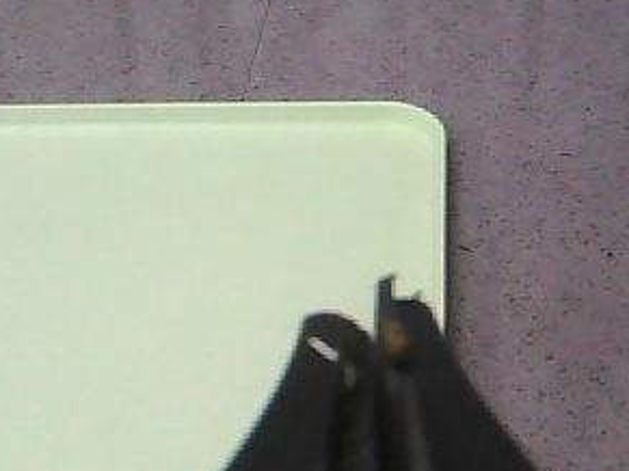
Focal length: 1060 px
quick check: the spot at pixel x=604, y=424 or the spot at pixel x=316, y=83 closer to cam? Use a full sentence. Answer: Of the two, the spot at pixel x=604, y=424 and the spot at pixel x=316, y=83, the one nearest the camera is the spot at pixel x=604, y=424.
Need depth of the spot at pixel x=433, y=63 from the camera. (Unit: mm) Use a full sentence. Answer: From where the picture was taken, the spot at pixel x=433, y=63 is about 614 mm away.
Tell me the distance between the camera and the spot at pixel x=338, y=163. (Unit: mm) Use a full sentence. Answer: In camera coordinates, the spot at pixel x=338, y=163 has a depth of 541 mm.
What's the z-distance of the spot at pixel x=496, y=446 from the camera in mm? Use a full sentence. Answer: The depth of the spot at pixel x=496, y=446 is 86 mm.
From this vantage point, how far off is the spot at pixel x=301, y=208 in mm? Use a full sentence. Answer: Relative to the camera, the spot at pixel x=301, y=208 sits at a depth of 515 mm.
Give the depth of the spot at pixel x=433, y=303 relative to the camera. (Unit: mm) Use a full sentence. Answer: The spot at pixel x=433, y=303 has a depth from the camera of 453 mm.
